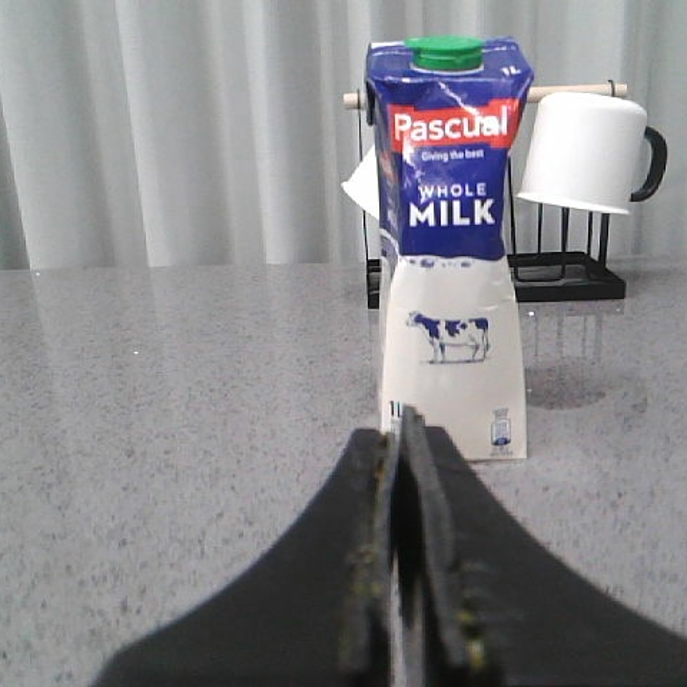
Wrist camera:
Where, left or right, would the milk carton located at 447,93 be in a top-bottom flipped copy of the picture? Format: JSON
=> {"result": "right"}
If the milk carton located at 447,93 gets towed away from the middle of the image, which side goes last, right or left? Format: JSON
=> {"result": "left"}
